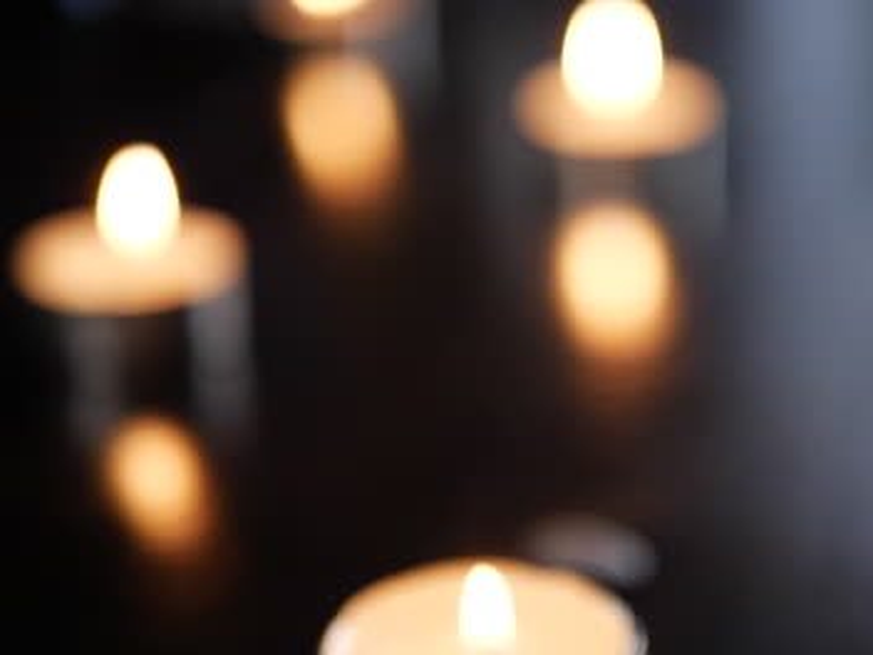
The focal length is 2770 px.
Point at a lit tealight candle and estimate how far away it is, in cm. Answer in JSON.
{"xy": [130, 246], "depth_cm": 45.8}
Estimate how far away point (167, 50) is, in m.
0.568
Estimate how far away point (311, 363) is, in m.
0.450
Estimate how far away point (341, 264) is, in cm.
47.8
